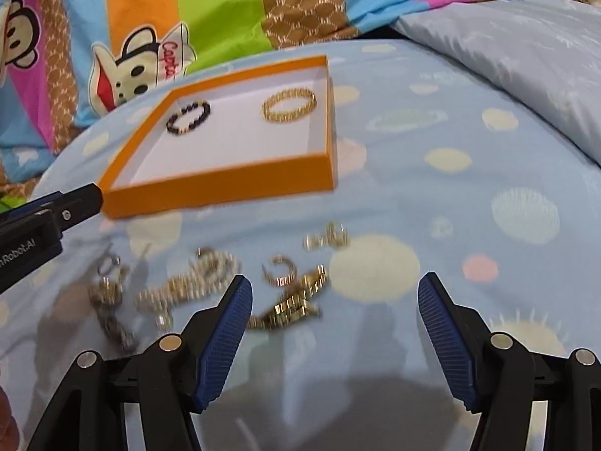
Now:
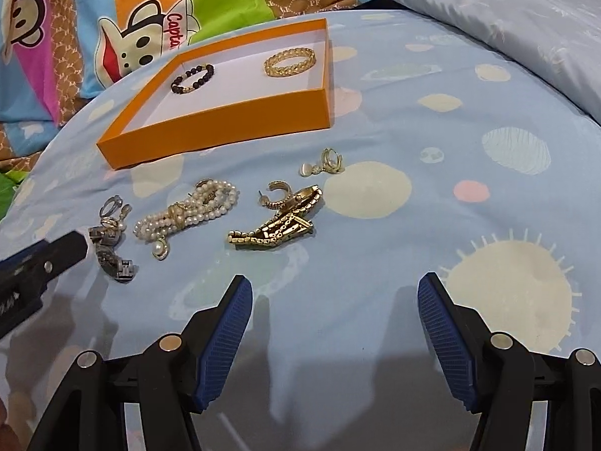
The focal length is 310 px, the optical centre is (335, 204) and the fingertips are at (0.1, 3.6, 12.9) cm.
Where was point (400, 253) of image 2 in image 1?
[408, 335]
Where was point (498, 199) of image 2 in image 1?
[506, 277]
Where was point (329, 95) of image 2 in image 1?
[331, 150]
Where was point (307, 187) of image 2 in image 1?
[312, 269]
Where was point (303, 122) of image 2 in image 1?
[305, 183]
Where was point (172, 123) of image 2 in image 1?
[169, 182]
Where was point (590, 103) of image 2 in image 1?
[599, 153]
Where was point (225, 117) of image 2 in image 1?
[224, 175]
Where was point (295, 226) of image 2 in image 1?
[301, 309]
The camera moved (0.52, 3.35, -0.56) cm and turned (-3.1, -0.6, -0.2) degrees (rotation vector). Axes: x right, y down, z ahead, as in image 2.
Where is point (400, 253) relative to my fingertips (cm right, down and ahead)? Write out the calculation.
Match in image 1: (408, 335)
Lens distortion: too large to triangulate
Estimated depth ≈ 14.1 cm
Right of the camera = (x - centre x) × depth / focal length = (400 - 335) × 14.1 / 310 = 3.0 cm
Down from the camera = (y - centre y) × depth / focal length = (253 - 204) × 14.1 / 310 = 2.2 cm
From the fingertips = (right, down, depth) - fingertips = (3.0, 2.2, 14.1) - (0.1, 3.6, 12.9) = (2.9, -1.4, 1.2) cm
Between the fingers? maybe
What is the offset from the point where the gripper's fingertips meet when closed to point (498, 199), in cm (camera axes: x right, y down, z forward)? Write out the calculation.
Match in image 1: (506, 277)
Lens distortion: too large to triangulate
Estimated depth ≈ 15.1 cm
Right of the camera ≈ 8.8 cm
Down from the camera ≈ -0.3 cm
From the fingertips = (right, down, depth) - fingertips = (8.8, -0.3, 15.1) - (0.1, 3.6, 12.9) = (8.7, -3.9, 2.2) cm
Between the fingers? no
